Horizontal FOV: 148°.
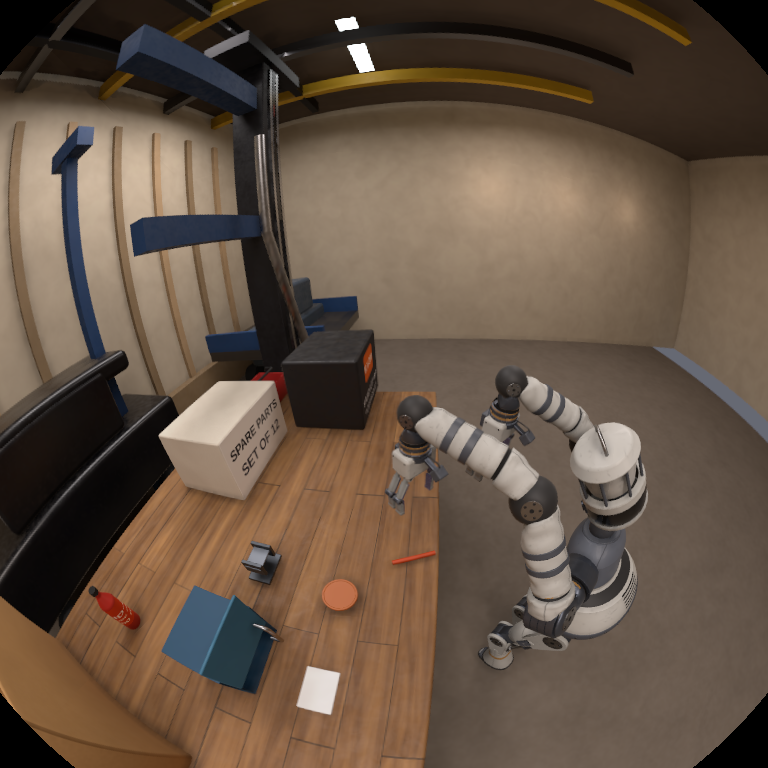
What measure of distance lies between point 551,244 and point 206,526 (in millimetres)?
5483

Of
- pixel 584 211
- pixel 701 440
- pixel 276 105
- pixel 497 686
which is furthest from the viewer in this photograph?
pixel 584 211

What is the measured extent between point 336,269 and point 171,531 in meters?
4.631

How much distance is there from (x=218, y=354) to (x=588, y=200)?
616.9 centimetres

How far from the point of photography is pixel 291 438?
144.2 centimetres

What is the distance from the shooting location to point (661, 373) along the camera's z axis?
338.9cm

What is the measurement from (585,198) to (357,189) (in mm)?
3872

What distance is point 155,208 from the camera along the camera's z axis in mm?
2222

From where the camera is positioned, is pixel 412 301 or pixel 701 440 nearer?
pixel 701 440

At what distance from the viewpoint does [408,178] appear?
3896 mm

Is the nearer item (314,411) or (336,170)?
(314,411)

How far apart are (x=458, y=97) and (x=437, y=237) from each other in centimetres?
250.9

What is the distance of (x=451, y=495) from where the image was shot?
2.043 m

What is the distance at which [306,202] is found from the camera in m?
4.239

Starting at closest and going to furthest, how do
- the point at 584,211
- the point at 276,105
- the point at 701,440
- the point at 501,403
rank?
1. the point at 501,403
2. the point at 276,105
3. the point at 701,440
4. the point at 584,211

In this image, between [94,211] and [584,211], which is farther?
[584,211]

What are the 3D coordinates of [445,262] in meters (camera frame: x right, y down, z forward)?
(0.997, -1.970, 4.475)

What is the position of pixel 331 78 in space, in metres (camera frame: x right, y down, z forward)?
(-0.687, -3.998, 2.363)

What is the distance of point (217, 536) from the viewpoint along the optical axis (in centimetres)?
89.2

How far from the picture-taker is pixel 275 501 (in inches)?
42.00

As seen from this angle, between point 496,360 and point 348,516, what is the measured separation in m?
3.694

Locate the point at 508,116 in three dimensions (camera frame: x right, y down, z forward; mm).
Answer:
(2004, -4305, 3095)

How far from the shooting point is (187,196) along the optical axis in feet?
8.776
